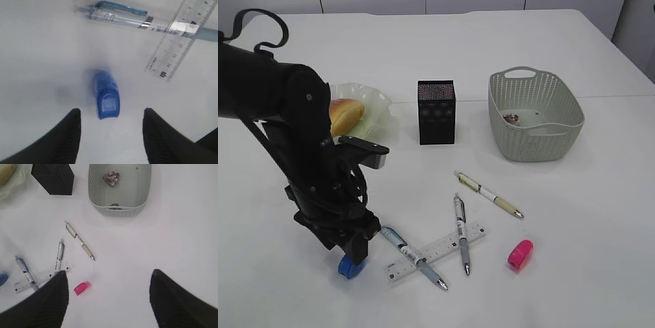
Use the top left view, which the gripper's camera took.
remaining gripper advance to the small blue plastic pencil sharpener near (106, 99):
0.014 metres
